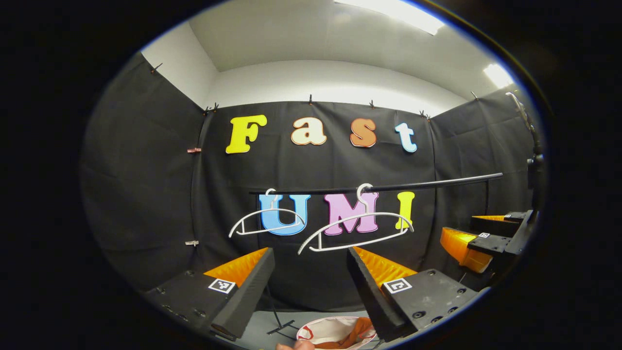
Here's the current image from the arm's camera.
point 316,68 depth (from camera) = 130.7 centimeters.
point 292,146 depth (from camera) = 97.6 centimeters.
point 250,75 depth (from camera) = 130.4 centimeters.
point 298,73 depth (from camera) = 128.8 centimeters.
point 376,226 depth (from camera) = 89.0 centimeters.
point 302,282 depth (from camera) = 80.2 centimeters.
